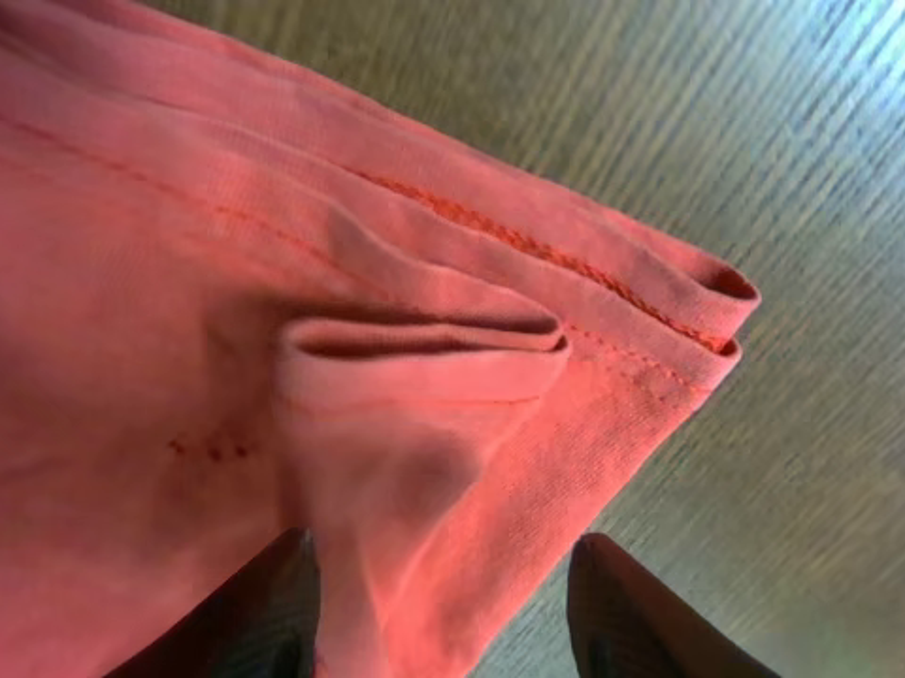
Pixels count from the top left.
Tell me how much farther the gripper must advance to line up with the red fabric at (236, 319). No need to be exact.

About 1in

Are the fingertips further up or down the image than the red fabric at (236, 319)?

Down

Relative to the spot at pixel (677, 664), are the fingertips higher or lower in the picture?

Higher

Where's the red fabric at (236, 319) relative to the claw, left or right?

Left

